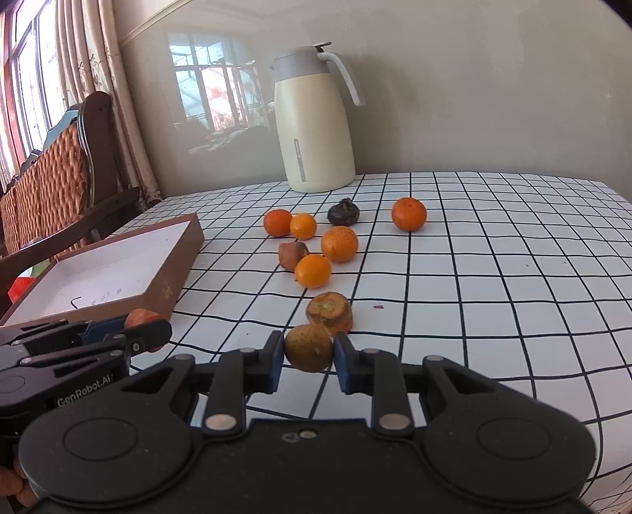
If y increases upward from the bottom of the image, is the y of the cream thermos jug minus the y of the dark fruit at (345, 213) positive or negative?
Positive
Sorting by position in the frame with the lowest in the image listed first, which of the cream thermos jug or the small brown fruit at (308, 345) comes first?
The small brown fruit
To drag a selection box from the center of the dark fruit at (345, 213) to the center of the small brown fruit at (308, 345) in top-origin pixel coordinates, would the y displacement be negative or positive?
Positive
